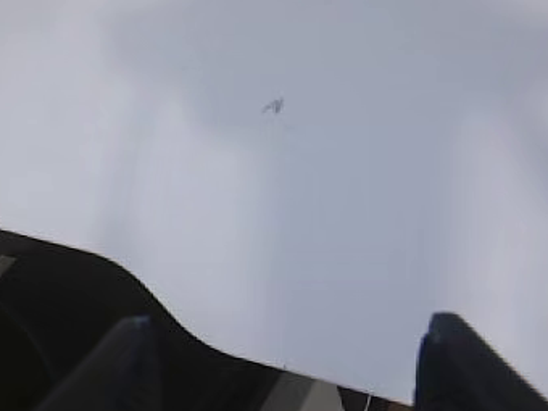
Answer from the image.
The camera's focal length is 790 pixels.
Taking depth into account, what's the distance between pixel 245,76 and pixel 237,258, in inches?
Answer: They're about 2.7 in apart.
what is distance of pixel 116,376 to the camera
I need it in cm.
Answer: 9.8 cm or so.
